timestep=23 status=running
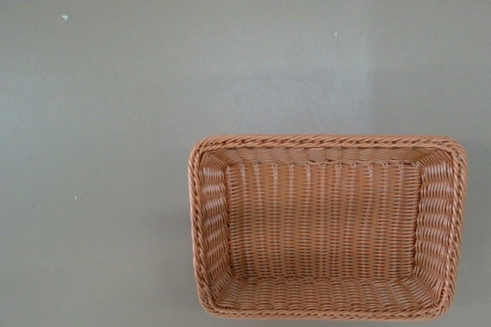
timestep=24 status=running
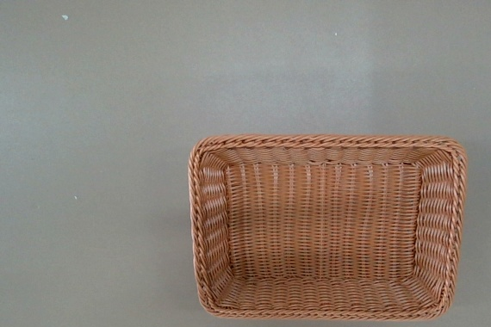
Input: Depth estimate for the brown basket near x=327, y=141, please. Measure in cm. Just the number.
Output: 40.4
